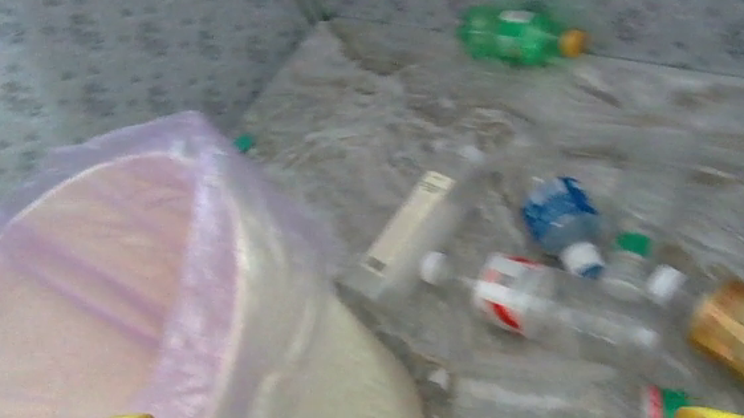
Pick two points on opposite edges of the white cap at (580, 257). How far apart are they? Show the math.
Physical span ≈ 3.2 cm
Edge pixels: (563, 264), (598, 251)
Span in the image = √((598 − 563)² + (264 − 251)²) = 37 px
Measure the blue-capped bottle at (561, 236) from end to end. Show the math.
Physical span ≈ 8.6 cm
Edge pixels: (556, 176), (565, 269)
Span in the image = √((565 − 556)² + (269 − 176)²) = 93 px
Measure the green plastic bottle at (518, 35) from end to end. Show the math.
Physical span ≈ 16.3 cm
Edge pixels: (458, 33), (586, 39)
Span in the image = √((586 − 458)² + (39 − 33)²) = 128 px
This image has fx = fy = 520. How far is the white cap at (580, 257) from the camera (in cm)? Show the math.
Distance = focal length × physical span / span in the image = 520 × 3.2 / 37 = 45.0 cm
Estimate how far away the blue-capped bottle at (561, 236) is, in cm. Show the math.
Distance = focal length × physical span / span in the image = 520 × 8.6 / 93 = 48.1 cm
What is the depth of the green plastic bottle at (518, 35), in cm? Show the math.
Distance = focal length × physical span / span in the image = 520 × 16.3 / 128 = 66.2 cm
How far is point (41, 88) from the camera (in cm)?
64.7
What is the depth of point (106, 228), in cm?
37.4
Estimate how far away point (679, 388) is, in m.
0.410
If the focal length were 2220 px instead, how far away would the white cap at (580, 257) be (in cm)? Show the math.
Distance = focal length × physical span / span in the image = 2220 × 3.2 / 37 = 192.0 cm
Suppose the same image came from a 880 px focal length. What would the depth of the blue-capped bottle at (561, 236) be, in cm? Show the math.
Distance = focal length × physical span / span in the image = 880 × 8.6 / 93 = 81.4 cm
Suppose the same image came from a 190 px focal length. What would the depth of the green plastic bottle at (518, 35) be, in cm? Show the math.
Distance = focal length × physical span / span in the image = 190 × 16.3 / 128 = 24.2 cm
